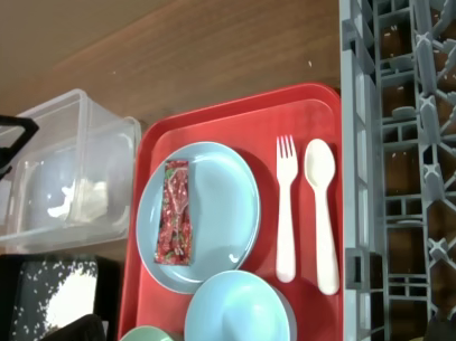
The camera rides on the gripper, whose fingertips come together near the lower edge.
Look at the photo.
Is the light blue plate near 224,199 less than 700 millimetres from where the fingers end?
Yes.

How far ahead of the fingertips is the white utensil handle near 286,240, measured along the gripper's pointing direction? (Unit: mm) Tell me briefly.
260 millimetres in the pointing direction.

Forward distance along the tool axis, fingertips to the fork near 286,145? (Unit: mm) Answer in a sentence.
That'd be 326 millimetres.

Tell me the sideways offset of the white utensil handle near 286,240 relative to the end effector. (Unit: mm) Tell me briefly.
21 millimetres to the right, more or less.

Can you confirm the fork lies to the right of the end effector?
Yes.

